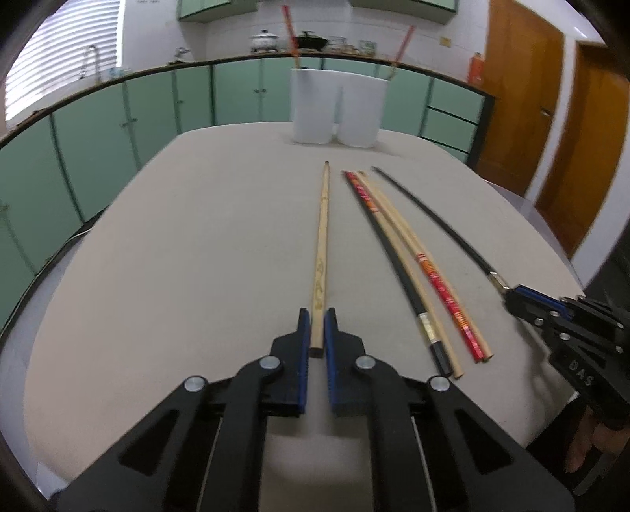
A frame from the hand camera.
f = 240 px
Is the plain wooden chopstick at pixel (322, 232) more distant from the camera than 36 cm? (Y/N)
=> N
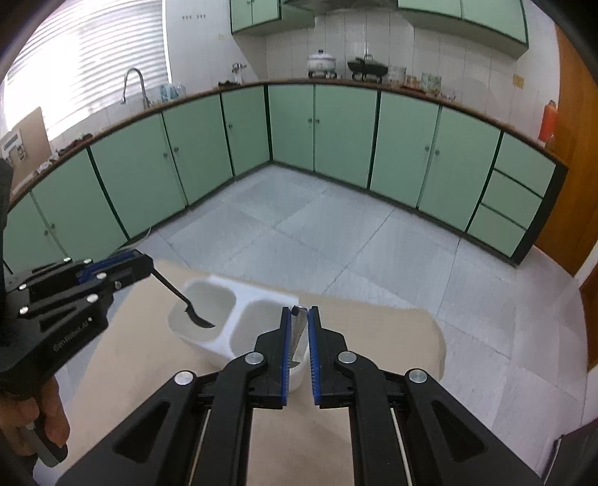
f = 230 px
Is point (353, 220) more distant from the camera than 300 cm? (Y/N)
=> N
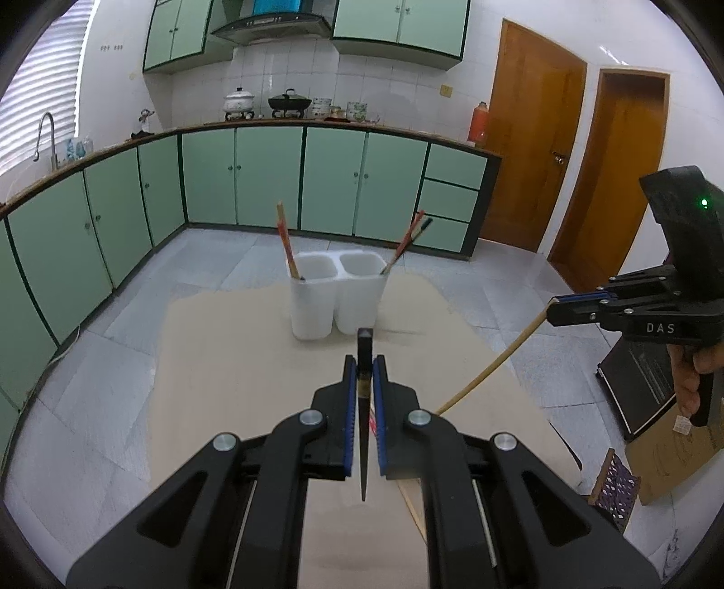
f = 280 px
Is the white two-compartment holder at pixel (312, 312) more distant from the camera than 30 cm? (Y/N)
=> Y
